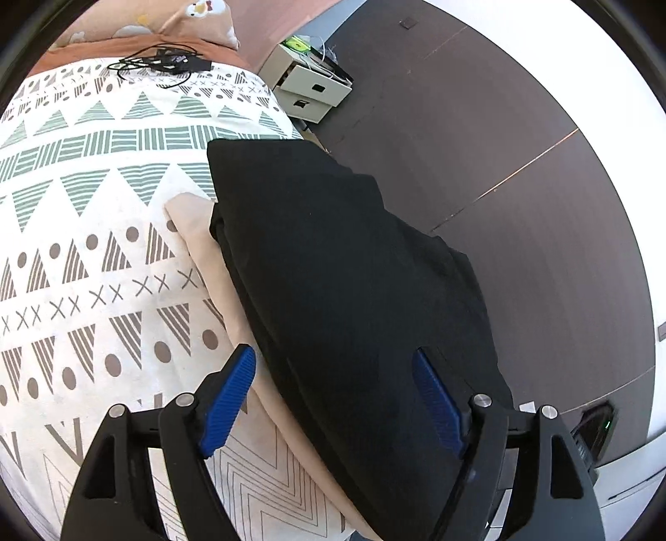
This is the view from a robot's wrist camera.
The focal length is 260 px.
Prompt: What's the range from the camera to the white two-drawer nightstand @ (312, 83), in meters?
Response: 0.952 meters

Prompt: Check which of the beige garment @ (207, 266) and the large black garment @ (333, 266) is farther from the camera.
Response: the beige garment

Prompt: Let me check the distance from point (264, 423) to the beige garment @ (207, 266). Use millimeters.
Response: 150 millimeters

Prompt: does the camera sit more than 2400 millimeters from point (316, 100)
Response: nope

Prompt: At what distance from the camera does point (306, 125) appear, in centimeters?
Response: 134.3 centimeters

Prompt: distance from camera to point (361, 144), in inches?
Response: 46.4 inches

